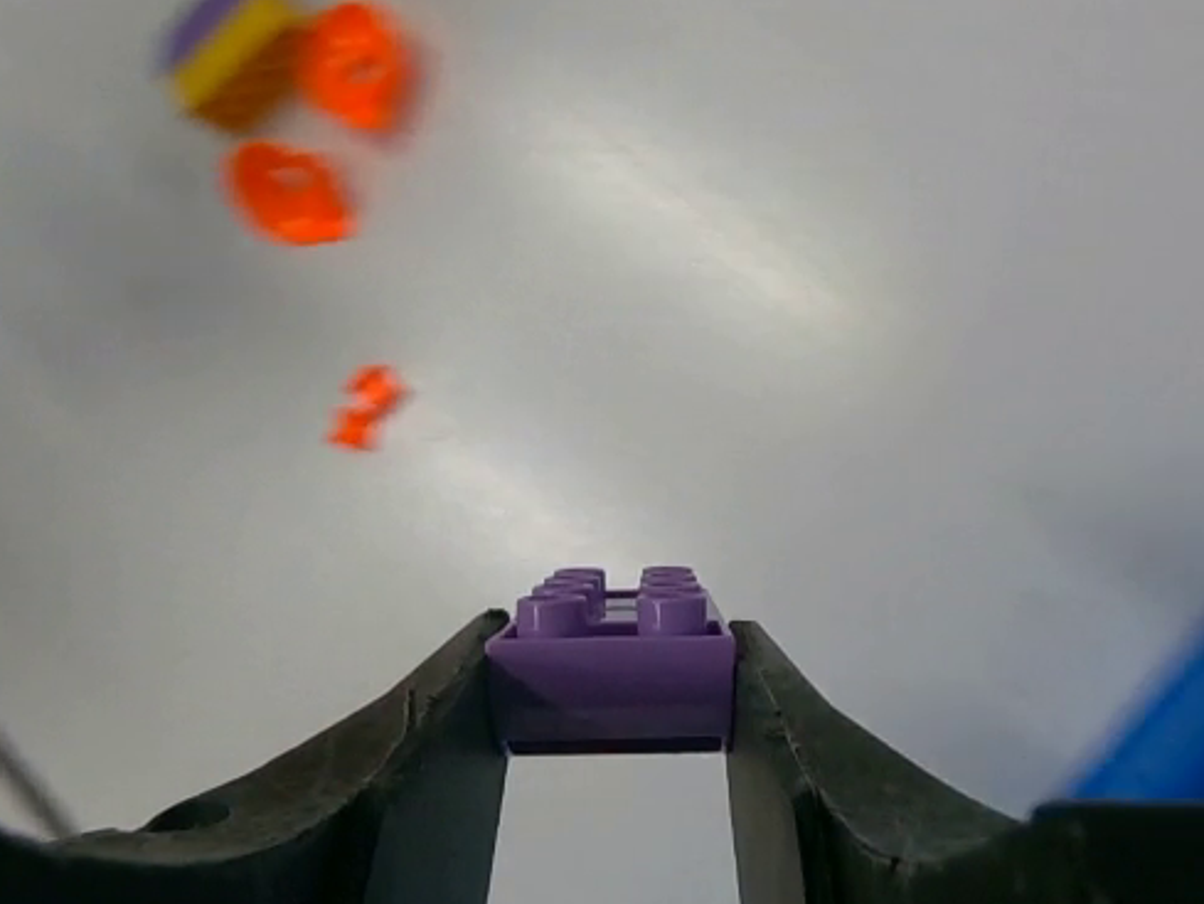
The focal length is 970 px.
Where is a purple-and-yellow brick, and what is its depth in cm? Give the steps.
Location: (230, 52)
Opposite edges: (184, 107), (290, 1)
Size in the image = √((290 - 184)² + (107 - 1)²) = 150 px
True size ≈ 6.5 cm
Depth = focal length · true size / size in the image = 970 · 6.5 / 150 = 42.0 cm
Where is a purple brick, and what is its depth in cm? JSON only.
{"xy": [624, 668], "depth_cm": 13.2}
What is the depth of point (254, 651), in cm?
43.8
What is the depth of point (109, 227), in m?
0.469
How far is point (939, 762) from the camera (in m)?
0.332
